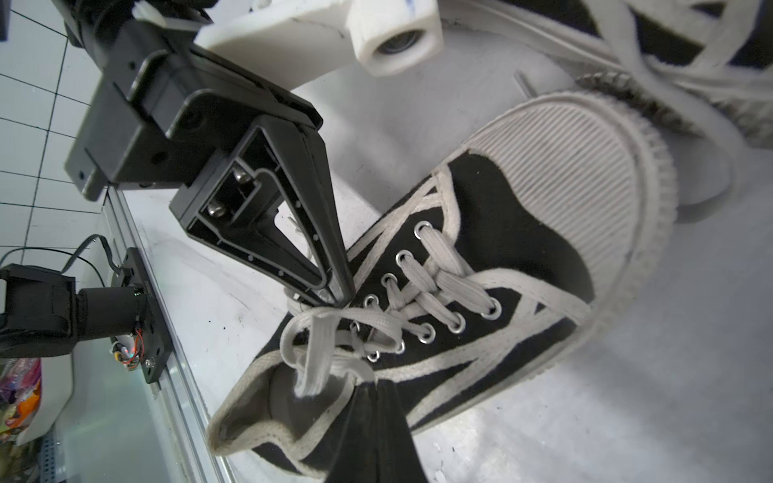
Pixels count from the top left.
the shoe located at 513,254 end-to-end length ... 22.4 cm
